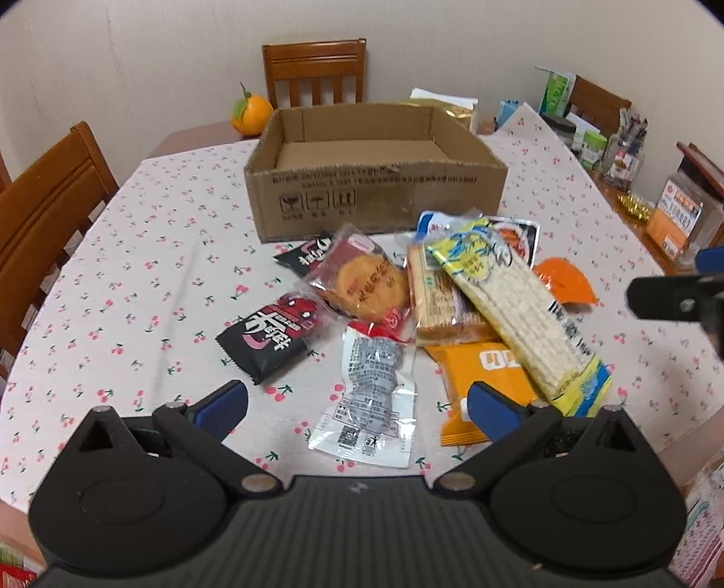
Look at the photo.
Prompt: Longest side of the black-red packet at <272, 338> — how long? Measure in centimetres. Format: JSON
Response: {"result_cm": 8.0}

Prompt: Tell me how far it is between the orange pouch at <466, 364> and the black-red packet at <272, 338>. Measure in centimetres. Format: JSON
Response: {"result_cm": 13.2}

